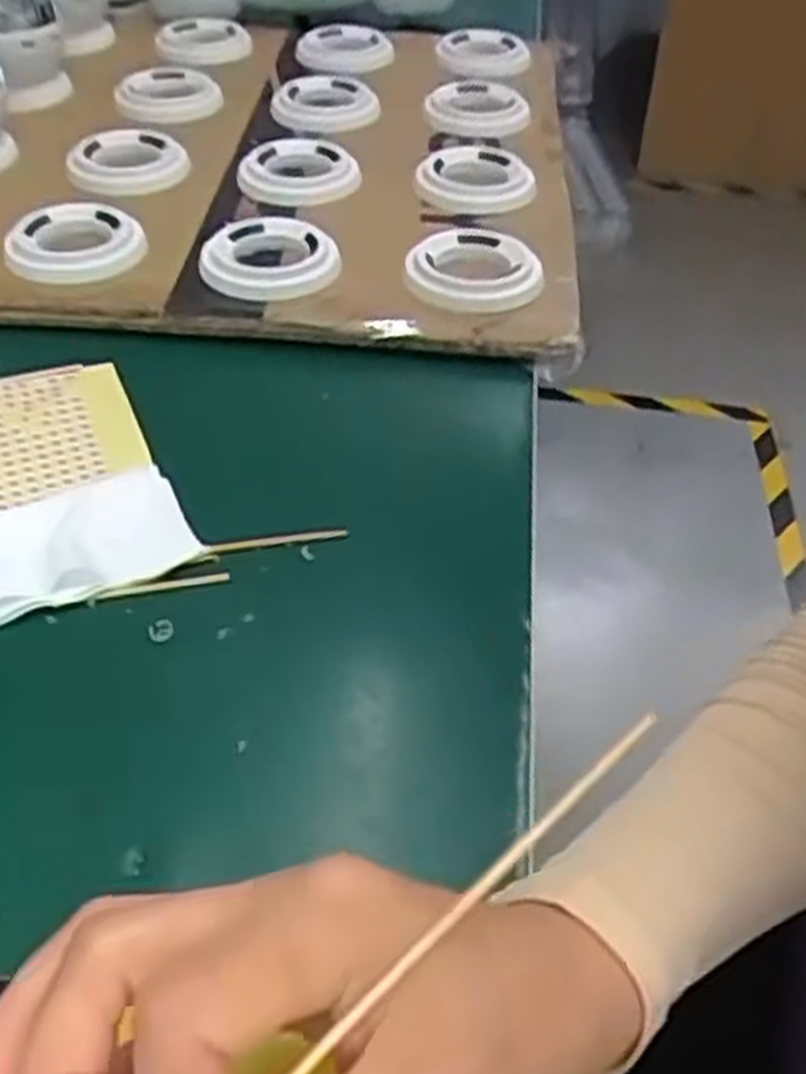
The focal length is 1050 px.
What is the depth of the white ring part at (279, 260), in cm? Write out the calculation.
Edges: (197, 261), (342, 261)
Physical span: about 7.5 cm
Span in pixels = 342 - 197 = 145 px
Depth = focal length * physical span / span in pixels = 1050 * 7.5 / 145 = 54.3 cm
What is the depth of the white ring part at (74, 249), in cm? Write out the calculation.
Edges: (2, 243), (147, 243)
Physical span: about 7.7 cm
Span in pixels = 147 - 2 = 145 px
Depth = focal length * physical span / span in pixels = 1050 * 7.7 / 145 = 55.8 cm
